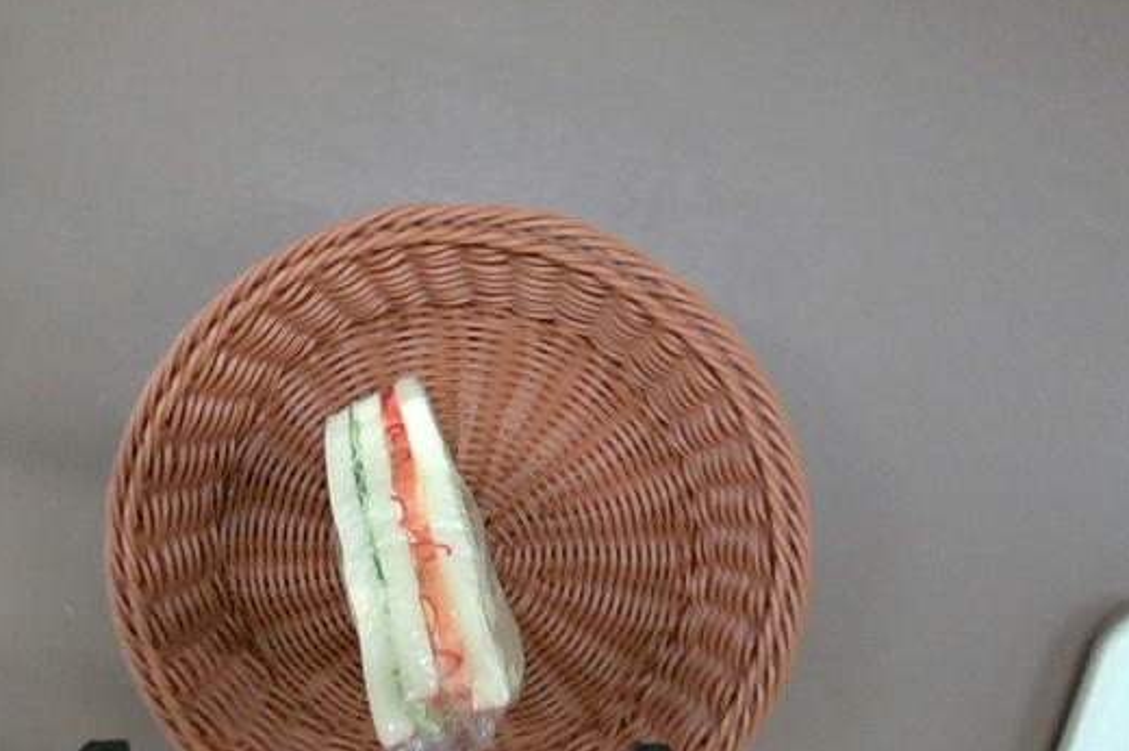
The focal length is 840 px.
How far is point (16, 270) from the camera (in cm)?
38.9
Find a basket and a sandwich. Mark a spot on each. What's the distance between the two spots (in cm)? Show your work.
Basket: pixel (704, 465), depth: about 37.2 cm
Sandwich: pixel (420, 578), depth: about 30.5 cm
Offset in the image plane: about 13.0 cm
Depth offset = 37.2 - 30.5 = 6.7 cm
Distance = sqrt(offset in the image plane^2 + depth offset^2) = sqrt(13.0^2 + 6.7^2) = 14.6 cm
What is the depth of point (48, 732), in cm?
42.7
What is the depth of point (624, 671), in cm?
39.8
